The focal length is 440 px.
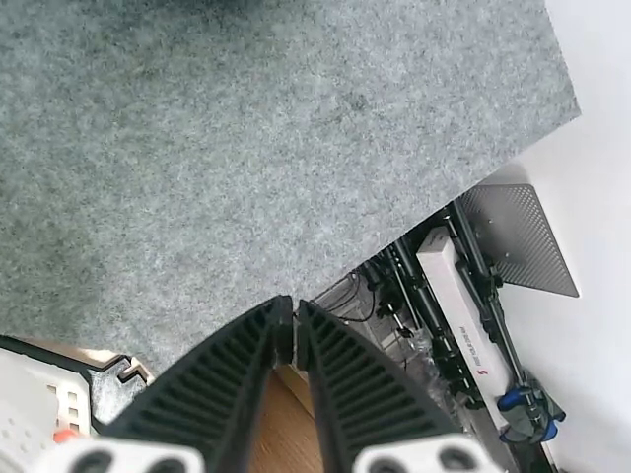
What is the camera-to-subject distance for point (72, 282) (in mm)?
248

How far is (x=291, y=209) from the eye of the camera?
29.8 cm

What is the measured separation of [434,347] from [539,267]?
39.3cm

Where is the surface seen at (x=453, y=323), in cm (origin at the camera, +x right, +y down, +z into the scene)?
(34.3, 23.3, 119.6)

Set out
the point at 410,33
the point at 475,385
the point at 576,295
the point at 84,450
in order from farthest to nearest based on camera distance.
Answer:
the point at 475,385, the point at 576,295, the point at 410,33, the point at 84,450

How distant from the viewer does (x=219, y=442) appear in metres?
0.080

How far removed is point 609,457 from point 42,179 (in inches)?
59.52

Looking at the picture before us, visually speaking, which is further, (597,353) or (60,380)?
(597,353)

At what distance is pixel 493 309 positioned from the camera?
111.2 cm

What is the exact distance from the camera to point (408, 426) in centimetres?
8.3

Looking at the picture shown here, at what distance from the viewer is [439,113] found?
1.107ft

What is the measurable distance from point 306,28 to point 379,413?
0.859 ft

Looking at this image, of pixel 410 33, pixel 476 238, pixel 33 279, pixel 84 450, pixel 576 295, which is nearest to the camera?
pixel 84 450

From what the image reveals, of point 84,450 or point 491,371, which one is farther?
point 491,371

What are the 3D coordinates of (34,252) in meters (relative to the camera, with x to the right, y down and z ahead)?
(-0.156, 0.008, 0.239)

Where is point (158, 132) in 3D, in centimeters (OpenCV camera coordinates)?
(-9.6, -6.0, 25.7)

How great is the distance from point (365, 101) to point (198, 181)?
5.04 inches

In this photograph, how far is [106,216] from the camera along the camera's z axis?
251 mm

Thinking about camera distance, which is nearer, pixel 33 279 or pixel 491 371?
pixel 33 279

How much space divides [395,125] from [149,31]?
17.0 centimetres

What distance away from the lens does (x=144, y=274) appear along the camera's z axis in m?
0.263

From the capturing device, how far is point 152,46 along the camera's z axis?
0.250m

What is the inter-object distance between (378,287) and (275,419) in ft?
2.846
